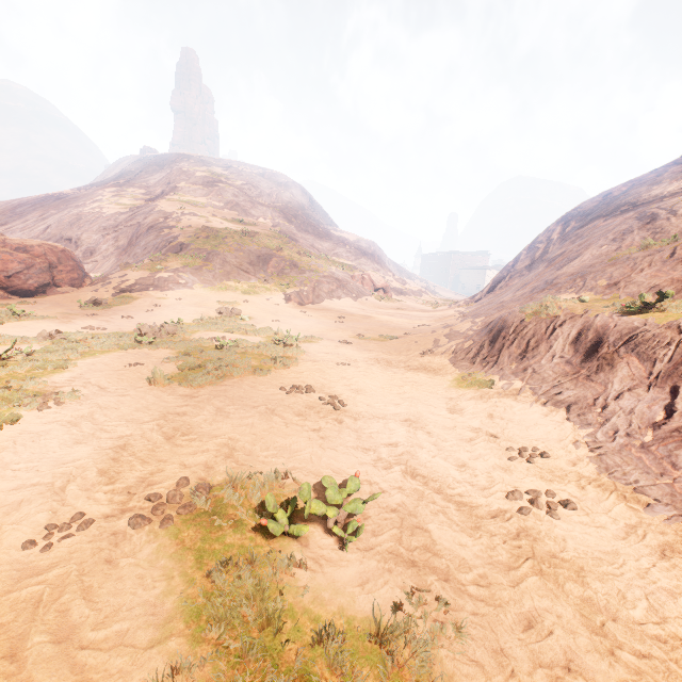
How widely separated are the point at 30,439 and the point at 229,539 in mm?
3922

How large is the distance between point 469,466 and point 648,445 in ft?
8.43

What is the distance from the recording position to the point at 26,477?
424 cm

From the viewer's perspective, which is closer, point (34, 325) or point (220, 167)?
point (34, 325)

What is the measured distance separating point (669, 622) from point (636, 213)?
21.4m

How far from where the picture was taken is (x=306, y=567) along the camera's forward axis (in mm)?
3277

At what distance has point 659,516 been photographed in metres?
4.05

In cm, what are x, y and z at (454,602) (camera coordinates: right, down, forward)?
(101, 232, 302)

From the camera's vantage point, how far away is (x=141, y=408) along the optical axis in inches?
256

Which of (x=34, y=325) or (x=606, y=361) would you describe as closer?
(x=606, y=361)

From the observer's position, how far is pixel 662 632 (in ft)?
9.29

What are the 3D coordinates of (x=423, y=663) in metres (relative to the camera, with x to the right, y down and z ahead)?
(0.60, 2.33, 2.46)

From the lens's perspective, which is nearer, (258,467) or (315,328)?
(258,467)

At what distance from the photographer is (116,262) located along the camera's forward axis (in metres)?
34.6

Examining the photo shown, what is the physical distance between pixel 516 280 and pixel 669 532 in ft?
86.9

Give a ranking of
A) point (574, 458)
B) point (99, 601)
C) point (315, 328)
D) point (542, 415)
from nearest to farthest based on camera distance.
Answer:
point (99, 601) → point (574, 458) → point (542, 415) → point (315, 328)

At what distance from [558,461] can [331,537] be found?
3.85 metres

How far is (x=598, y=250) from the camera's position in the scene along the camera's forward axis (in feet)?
50.2

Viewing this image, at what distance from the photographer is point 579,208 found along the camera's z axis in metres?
30.3

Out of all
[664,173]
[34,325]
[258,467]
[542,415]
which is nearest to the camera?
[258,467]

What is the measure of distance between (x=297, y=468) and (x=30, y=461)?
3.57 meters

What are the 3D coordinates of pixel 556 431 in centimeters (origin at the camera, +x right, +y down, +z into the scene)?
(381, 159, 602)

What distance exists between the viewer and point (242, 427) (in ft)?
19.7
